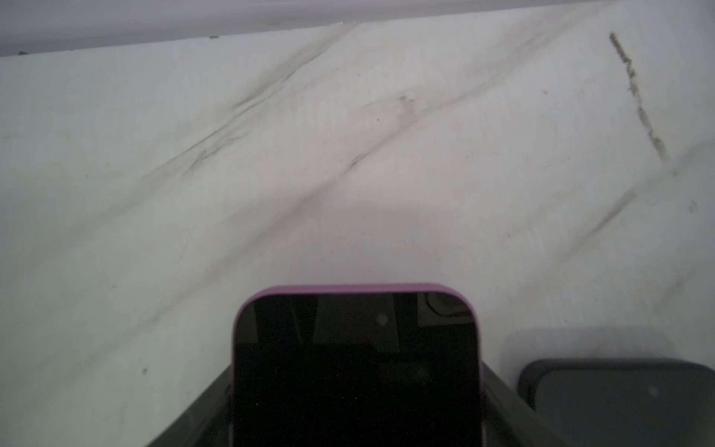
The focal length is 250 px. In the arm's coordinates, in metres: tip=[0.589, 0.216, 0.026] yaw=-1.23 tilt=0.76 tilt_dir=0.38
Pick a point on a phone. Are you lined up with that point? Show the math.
Phone: pixel (604, 402)
Spot straight below the gripper: (350, 355)
Error right in the image ≈ 0.088 m
Error up in the image ≈ -0.012 m
Image right, in the arm's axes = (cos(yaw), sin(yaw)) = (cos(-1.23), sin(-1.23)) = (0.334, -0.942)
Image up, in the arm's axes = (-sin(yaw), cos(yaw)) = (0.942, 0.334)
Move = error right × image right + error up × image up = 0.088 × (0.334, -0.942) + (-0.012) × (0.942, 0.334) = (0.018, -0.087) m
Target = tip + move = (0.589, 0.216) + (0.018, -0.087) = (0.607, 0.129) m
Distance to move = √(0.018² + (-0.087)²) = 0.089 m
Lined up (within 0.02 m)? 0.089 ≥ 0.02, so no
